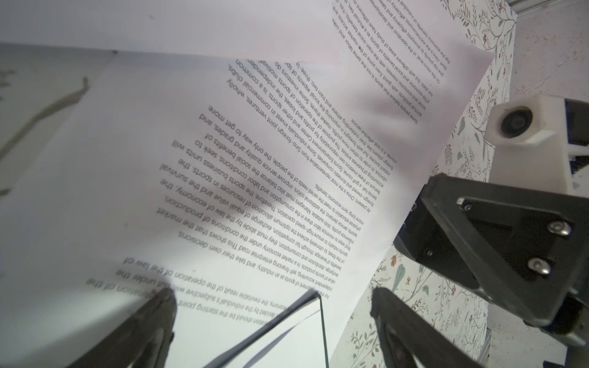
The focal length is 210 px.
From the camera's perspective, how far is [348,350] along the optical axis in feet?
0.605

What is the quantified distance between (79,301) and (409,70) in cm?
26.5

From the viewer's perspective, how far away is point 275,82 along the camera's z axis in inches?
4.65

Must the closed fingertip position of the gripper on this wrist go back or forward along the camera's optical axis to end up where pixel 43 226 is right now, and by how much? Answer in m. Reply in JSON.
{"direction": "back", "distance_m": 0.022}

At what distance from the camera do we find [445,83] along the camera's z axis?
0.691 feet

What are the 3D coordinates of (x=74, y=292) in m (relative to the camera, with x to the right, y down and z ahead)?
(-0.078, 0.040, 0.079)

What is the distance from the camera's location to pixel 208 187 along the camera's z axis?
0.103 meters

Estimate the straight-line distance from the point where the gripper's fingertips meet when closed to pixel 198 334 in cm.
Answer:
4.8

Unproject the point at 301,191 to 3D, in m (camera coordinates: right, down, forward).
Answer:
(0.016, 0.006, 0.136)

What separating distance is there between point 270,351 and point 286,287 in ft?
0.124

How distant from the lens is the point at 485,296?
13.2cm

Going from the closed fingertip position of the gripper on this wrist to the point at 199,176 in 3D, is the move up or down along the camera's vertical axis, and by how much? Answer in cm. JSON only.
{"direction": "up", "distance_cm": 5.4}

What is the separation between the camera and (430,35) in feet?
0.655

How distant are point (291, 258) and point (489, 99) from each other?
0.458 m

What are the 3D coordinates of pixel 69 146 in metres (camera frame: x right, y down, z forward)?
(-0.075, -0.012, 0.075)

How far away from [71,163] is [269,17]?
112 millimetres

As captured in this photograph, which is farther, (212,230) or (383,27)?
(383,27)

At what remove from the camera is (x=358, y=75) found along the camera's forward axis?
154 mm

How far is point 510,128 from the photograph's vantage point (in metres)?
0.156

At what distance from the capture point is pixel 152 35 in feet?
0.277

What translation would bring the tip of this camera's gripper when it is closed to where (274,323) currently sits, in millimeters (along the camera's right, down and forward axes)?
(-1, 35, 40)

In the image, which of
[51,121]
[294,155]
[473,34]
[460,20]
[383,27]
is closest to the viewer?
[51,121]

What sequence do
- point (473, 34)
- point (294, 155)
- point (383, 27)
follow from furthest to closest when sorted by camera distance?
1. point (473, 34)
2. point (383, 27)
3. point (294, 155)

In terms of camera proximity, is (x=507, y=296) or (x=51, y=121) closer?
(x=51, y=121)

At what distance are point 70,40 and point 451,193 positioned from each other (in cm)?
18.3

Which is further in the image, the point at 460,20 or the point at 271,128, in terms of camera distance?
the point at 460,20

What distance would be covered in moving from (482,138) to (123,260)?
1.659 ft
